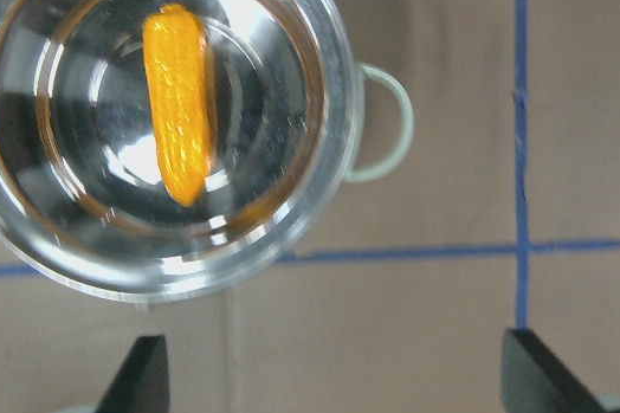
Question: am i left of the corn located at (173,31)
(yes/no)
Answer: No

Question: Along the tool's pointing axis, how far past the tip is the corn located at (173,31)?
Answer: Approx. 21.2 centimeters.

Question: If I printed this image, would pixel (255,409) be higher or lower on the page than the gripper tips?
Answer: Lower.

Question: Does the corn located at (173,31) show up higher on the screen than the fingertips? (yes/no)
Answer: Yes.

